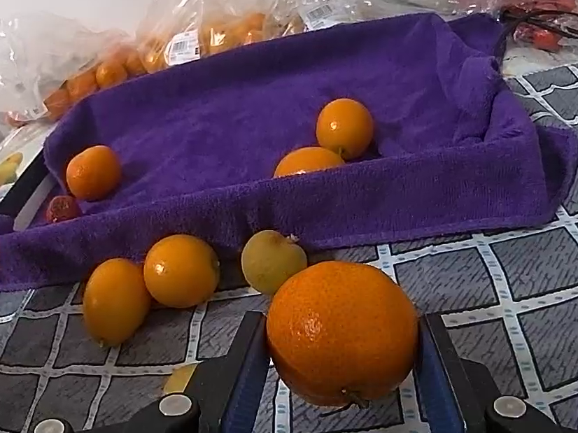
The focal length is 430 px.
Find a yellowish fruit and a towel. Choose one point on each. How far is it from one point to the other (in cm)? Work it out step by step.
Yellowish fruit: pixel (273, 257), depth ≈ 17.0 cm
Towel: pixel (200, 134), depth ≈ 29.6 cm
Gap across the image ≈ 10.6 cm
Depth gap = 29.6 - 17.0 = 12.6 cm
Total distance = √(gap across the image² + depth gap²) = √(10.6² + 12.6²) = 16.5 cm
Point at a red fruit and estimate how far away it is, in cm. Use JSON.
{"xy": [64, 207], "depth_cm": 22.8}
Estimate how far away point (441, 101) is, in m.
0.26
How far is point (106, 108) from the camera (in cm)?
34.0
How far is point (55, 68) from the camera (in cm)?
38.8
